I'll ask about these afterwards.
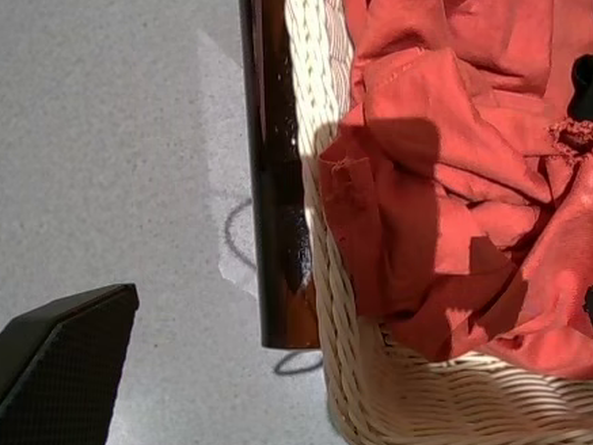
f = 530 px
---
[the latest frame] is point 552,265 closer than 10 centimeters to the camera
no

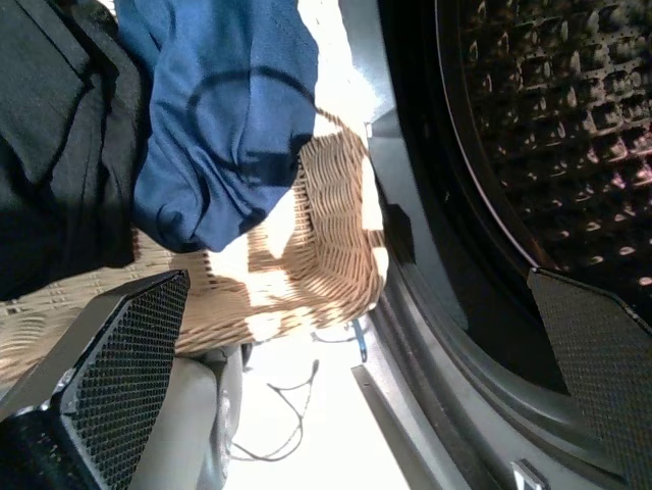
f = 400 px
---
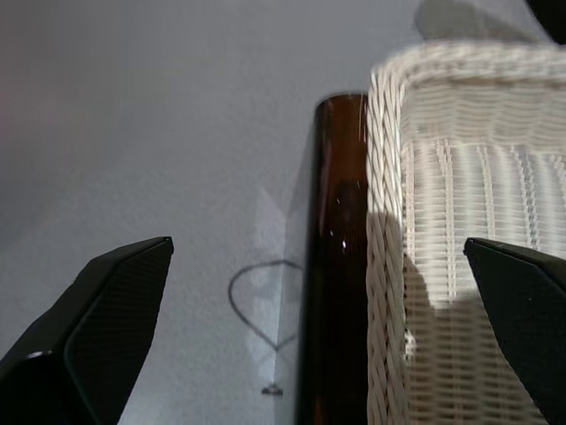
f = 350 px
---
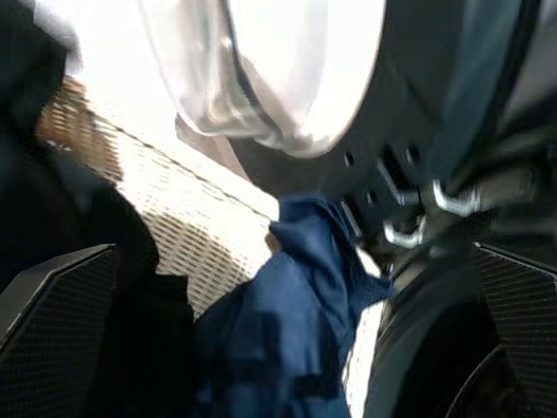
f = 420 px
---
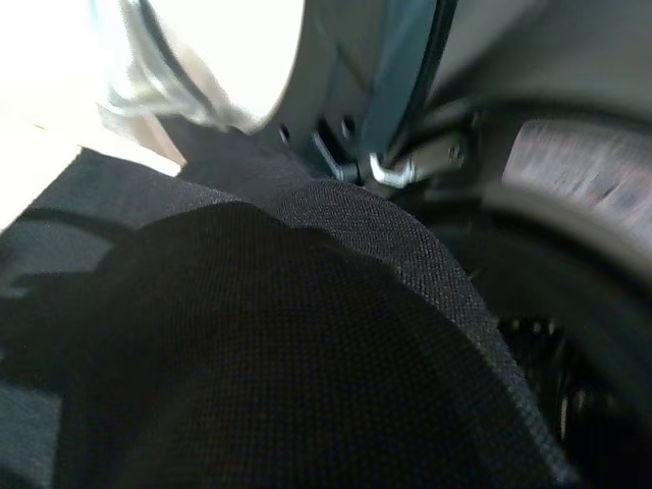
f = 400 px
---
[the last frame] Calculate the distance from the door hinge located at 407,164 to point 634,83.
That's roughly 10.3 centimeters.

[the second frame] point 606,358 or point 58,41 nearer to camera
I'd say point 606,358.

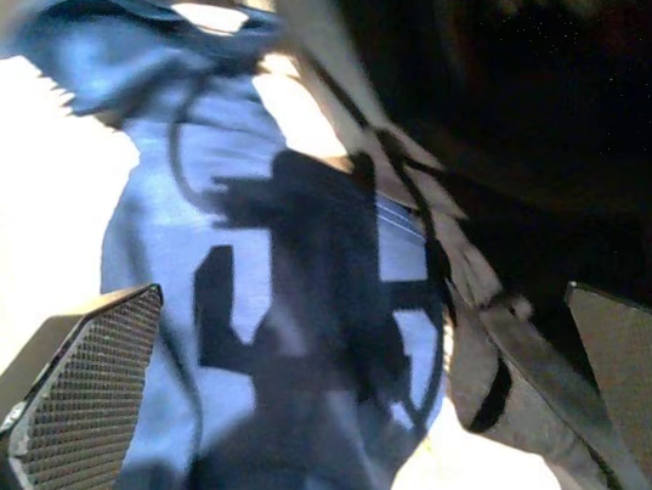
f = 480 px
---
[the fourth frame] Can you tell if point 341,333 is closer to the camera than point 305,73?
no

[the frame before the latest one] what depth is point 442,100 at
Approximately 17.2 centimeters.

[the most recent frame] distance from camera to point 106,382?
I'd say 8.3 centimeters.

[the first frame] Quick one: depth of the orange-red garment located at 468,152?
Roughly 22.1 centimeters from the viewpoint.

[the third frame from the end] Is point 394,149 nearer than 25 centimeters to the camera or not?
yes

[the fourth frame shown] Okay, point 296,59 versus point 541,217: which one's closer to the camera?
The closer one is point 541,217.

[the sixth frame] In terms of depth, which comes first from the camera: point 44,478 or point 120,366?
It's point 44,478.

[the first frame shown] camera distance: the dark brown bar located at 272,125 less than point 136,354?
yes

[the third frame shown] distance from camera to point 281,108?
Maybe 58.4 centimeters.

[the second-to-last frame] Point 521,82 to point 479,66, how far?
Roughly 2.5 centimeters.

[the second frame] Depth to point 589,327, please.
About 8.1 centimeters from the camera.

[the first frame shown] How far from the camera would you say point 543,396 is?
It's about 24.5 centimeters away.

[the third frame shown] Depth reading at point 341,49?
About 59.1 centimeters from the camera.

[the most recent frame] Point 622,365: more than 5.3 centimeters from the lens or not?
yes

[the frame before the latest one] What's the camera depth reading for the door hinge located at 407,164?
The camera is 19.5 centimeters from the door hinge located at 407,164.

